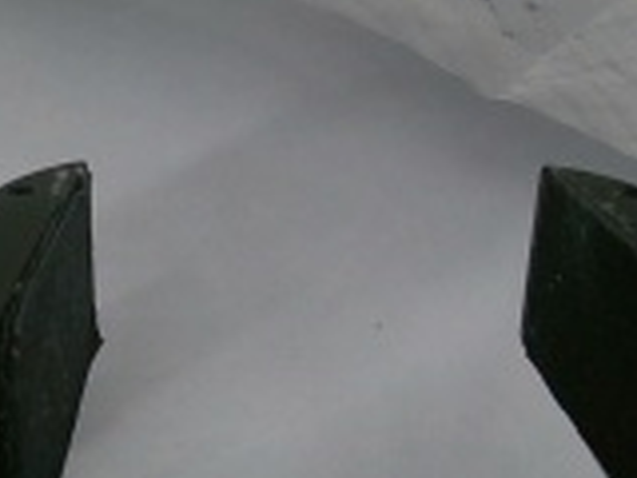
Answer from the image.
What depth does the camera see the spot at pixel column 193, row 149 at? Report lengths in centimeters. 15.5 cm
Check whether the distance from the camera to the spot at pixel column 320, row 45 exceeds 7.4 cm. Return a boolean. true
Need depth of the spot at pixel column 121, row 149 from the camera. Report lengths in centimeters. 15.0 cm
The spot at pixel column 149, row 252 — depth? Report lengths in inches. 5.7 in
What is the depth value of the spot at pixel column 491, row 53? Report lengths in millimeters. 145 mm
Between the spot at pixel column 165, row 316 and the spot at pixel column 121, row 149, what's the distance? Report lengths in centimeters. 3.1 cm
